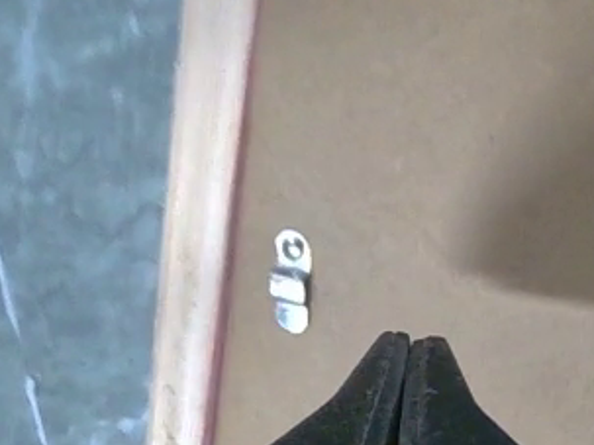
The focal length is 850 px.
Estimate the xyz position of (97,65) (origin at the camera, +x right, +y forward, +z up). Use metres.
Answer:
(-0.045, 0.208, 0.036)

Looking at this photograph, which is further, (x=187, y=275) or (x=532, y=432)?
(x=187, y=275)

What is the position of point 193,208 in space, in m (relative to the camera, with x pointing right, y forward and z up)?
(-0.022, 0.195, 0.003)

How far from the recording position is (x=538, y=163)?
0.505ft

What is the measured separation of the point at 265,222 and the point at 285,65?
0.113 feet

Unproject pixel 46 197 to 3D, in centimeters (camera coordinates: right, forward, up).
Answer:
(-6.2, 23.1, 0.6)

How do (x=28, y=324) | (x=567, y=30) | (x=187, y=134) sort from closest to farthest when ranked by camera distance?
(x=567, y=30)
(x=187, y=134)
(x=28, y=324)

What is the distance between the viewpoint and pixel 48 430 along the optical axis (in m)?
0.267

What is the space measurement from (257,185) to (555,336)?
2.74 inches

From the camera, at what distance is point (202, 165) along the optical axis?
7.47 inches

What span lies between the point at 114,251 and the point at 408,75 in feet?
0.333

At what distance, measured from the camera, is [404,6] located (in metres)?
0.156

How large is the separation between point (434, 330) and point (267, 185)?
46 millimetres

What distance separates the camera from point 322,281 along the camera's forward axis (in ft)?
0.607

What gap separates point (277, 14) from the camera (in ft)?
0.556

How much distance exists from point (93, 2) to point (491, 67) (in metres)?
0.097

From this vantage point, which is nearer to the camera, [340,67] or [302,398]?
[340,67]

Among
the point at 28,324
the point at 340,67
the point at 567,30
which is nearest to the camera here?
the point at 567,30

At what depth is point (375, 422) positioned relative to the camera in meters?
0.098

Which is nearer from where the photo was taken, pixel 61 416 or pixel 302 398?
pixel 302 398

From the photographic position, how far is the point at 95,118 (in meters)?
0.214

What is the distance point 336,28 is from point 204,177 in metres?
0.047

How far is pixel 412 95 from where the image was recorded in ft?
0.528
